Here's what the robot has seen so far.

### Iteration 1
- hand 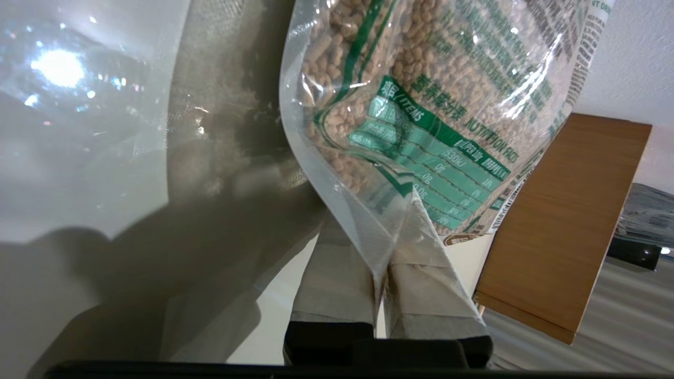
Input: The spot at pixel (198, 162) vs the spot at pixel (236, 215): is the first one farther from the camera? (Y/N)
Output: N

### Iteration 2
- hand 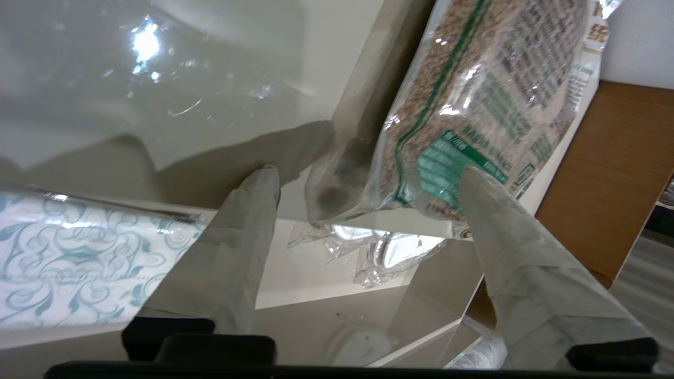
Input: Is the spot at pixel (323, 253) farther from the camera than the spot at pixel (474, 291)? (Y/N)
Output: N

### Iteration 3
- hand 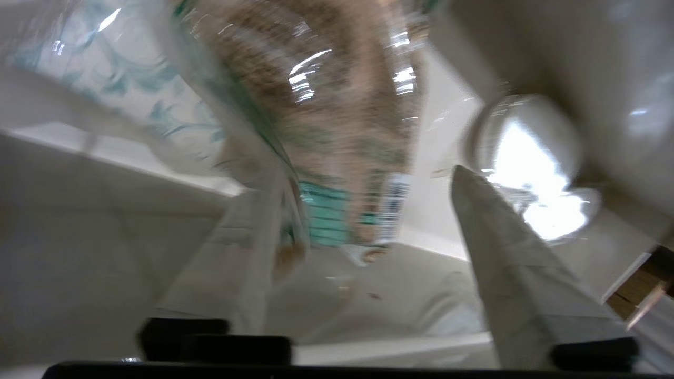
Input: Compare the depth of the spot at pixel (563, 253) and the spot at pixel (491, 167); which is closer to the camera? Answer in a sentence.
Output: Out of the spot at pixel (563, 253) and the spot at pixel (491, 167), closest to the camera is the spot at pixel (491, 167).
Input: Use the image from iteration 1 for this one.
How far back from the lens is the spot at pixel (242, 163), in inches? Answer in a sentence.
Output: Measured from the camera, the spot at pixel (242, 163) is 10.6 inches away.
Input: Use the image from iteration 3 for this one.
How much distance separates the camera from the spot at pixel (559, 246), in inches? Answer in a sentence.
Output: Along the camera's viewing axis, the spot at pixel (559, 246) is 29.7 inches out.
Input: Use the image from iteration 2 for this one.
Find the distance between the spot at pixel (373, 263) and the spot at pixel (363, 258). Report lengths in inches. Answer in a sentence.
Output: The distance separating the spot at pixel (373, 263) and the spot at pixel (363, 258) is roughly 1.8 inches.
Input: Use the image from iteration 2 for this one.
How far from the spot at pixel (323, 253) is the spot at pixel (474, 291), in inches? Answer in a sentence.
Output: The segment joining the spot at pixel (474, 291) and the spot at pixel (323, 253) has a length of 17.8 inches.
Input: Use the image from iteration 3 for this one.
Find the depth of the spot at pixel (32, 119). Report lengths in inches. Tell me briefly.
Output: The depth of the spot at pixel (32, 119) is 8.2 inches.
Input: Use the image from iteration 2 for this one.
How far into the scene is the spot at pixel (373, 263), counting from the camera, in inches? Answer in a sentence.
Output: The distance between the lens and the spot at pixel (373, 263) is 26.6 inches.
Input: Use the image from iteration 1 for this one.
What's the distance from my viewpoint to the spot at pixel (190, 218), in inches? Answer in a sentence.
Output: In camera coordinates, the spot at pixel (190, 218) has a depth of 9.9 inches.
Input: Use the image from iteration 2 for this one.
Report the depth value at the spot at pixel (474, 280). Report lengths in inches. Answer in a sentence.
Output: Measured from the camera, the spot at pixel (474, 280) is 32.3 inches away.
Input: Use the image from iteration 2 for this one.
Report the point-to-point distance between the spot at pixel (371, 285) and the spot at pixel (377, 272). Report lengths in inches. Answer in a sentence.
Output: The distance separating the spot at pixel (371, 285) and the spot at pixel (377, 272) is roughly 1.2 inches.
